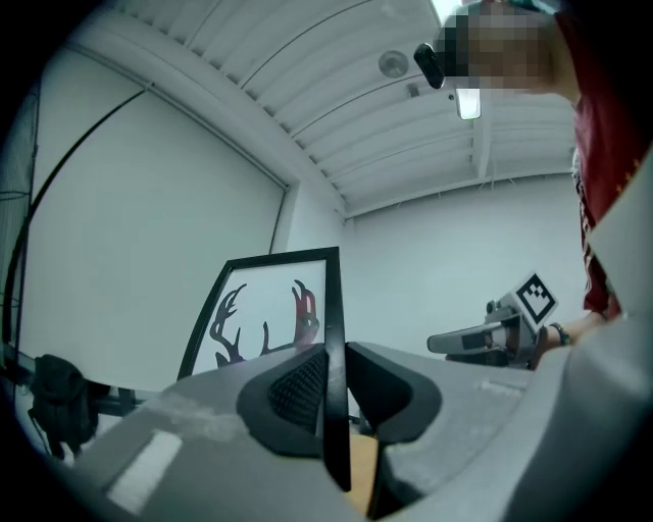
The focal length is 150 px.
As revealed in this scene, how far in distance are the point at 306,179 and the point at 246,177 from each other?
0.659m

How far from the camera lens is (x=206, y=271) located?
845 mm

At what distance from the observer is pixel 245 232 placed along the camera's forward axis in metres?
1.128

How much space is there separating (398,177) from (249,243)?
1844mm

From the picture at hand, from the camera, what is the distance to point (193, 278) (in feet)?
2.512

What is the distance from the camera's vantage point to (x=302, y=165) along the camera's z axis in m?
1.483

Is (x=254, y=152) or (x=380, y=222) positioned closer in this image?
(x=254, y=152)

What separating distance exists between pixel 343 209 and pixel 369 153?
836mm

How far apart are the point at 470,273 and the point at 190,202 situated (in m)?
2.476

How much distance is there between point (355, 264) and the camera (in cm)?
200.9

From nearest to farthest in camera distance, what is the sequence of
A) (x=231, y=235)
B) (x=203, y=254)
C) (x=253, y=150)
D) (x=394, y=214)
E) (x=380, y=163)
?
(x=203, y=254)
(x=231, y=235)
(x=253, y=150)
(x=380, y=163)
(x=394, y=214)

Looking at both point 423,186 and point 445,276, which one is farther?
point 423,186

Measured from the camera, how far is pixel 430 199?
1729 millimetres

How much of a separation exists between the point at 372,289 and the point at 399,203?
123.9 cm

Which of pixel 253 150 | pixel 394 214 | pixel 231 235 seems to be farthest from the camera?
pixel 394 214

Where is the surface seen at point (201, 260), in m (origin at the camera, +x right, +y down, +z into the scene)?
(-0.820, -0.019, 0.825)

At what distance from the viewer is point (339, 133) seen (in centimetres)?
126.8

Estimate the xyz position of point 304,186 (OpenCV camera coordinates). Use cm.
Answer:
(-26.8, -84.4, 156.1)

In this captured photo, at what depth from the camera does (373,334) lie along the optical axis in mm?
1588

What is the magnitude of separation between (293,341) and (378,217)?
7.194 feet

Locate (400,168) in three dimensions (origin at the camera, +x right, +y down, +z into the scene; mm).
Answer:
(845, -1127, 1566)

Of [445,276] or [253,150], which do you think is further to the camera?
[445,276]

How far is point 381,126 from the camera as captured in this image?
3.809 ft
